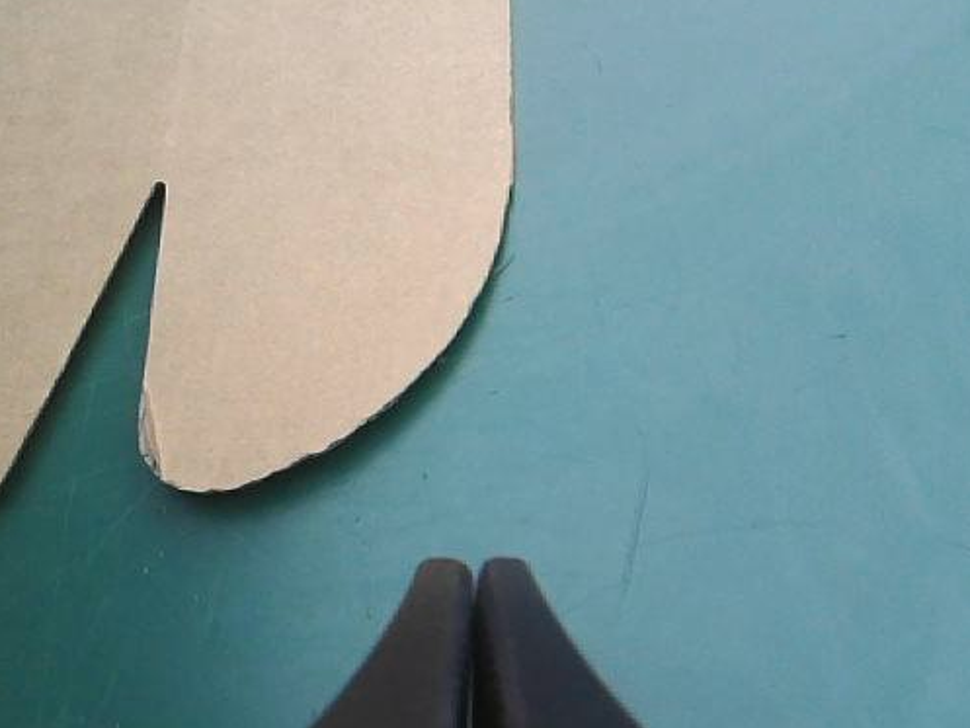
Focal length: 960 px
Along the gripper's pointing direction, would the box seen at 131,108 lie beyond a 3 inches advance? Yes
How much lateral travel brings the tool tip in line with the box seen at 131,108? Left: 3.9 inches
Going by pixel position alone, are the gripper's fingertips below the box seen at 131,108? Yes
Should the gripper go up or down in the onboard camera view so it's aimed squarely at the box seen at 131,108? Up
